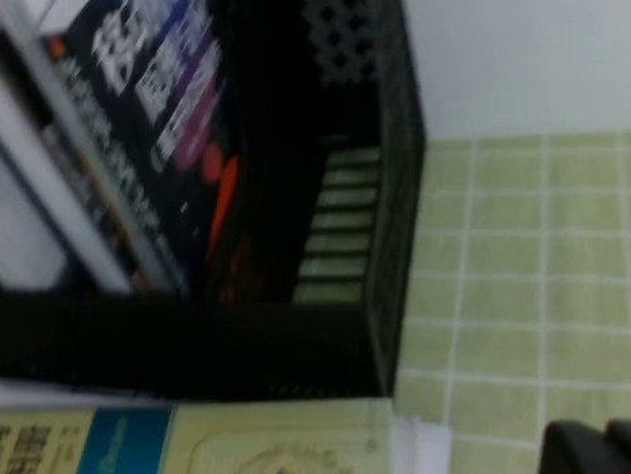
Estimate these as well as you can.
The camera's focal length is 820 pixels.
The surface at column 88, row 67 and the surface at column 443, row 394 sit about 26.3 cm from each other.
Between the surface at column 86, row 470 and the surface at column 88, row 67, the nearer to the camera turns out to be the surface at column 88, row 67.
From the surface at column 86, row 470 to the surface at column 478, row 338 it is 23.4 cm.
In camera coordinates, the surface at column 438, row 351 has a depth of 48.5 cm.
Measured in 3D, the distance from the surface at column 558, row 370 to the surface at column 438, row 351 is 6.6 cm.
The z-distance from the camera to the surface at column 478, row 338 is 48.8 cm.
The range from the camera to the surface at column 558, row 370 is 46.3 cm.
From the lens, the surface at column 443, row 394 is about 46.3 cm away.
